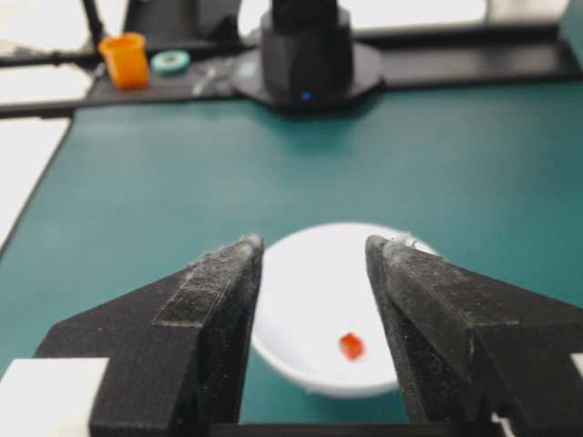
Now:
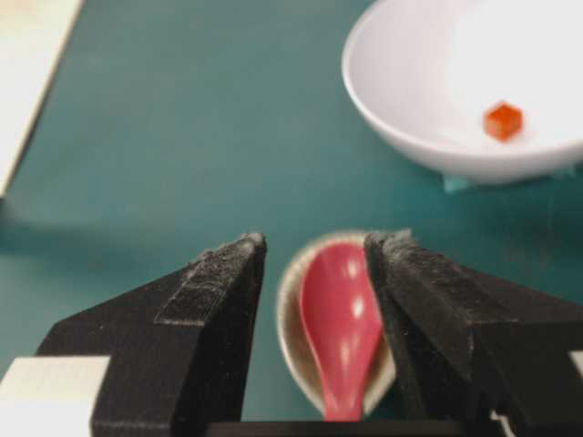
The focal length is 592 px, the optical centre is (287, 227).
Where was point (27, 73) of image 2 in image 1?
out of view
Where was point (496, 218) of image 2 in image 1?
[334, 418]
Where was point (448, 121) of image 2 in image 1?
[313, 336]
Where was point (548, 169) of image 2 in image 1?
[363, 395]
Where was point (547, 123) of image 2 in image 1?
[379, 350]
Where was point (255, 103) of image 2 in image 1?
hidden
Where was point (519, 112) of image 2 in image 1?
[359, 341]
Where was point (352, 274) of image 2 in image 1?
out of view
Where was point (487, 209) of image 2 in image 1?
[330, 410]
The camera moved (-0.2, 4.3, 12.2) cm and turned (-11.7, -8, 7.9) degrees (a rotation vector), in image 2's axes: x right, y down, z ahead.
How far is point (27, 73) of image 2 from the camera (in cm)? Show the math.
Match in image 1: out of view, so can't triangulate
Depth ≈ 49.7 cm
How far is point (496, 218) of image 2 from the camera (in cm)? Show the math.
Match in image 1: (334, 418)
Lens distortion: small
With the camera's turn undone = (334, 418) rotated by (11.7, 8, -7.9) degrees = (432, 281)
Shift in x = 432 - 496 = -64 px
Pixels from centre = 432 - 287 = 145 px
Depth = (focal length × move right - pixels from centre × move ahead) / shift = (592 × (-0.2) - 145 × 12.2) / (-64) = (-118.4 - 1769) / (-64) = -1887.4 / (-64) = 29.5 cm
